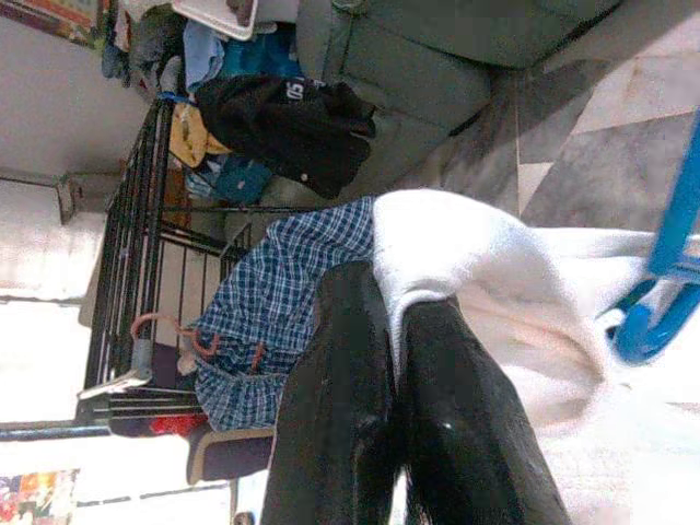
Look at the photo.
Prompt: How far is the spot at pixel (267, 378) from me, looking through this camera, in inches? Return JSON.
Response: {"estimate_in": 27.7}

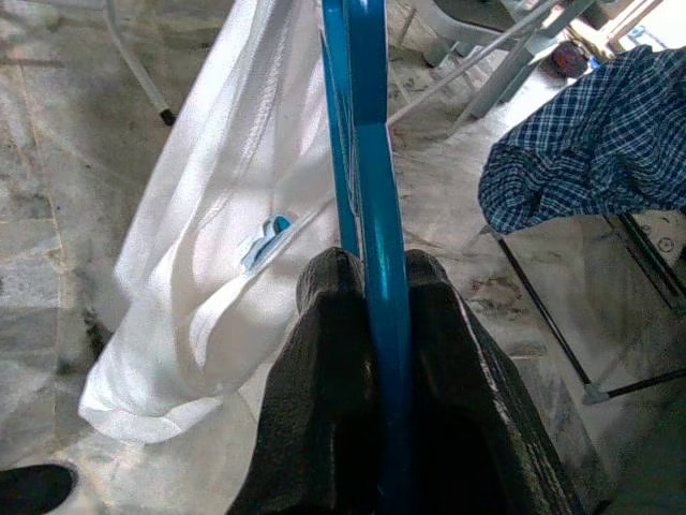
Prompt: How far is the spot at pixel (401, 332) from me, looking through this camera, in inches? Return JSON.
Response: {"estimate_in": 2.5}

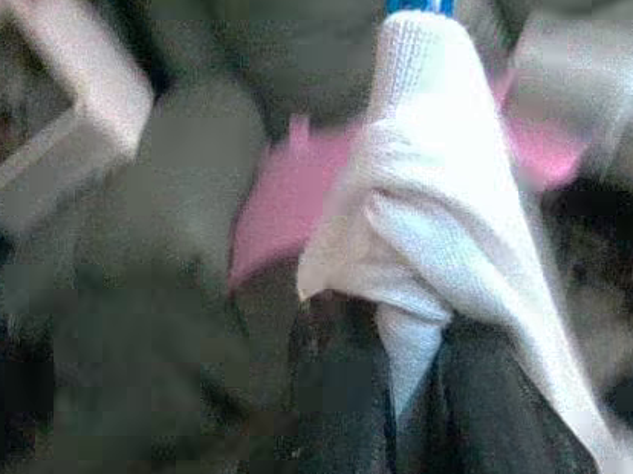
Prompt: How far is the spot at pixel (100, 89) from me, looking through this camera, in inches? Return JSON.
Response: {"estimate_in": 40.3}

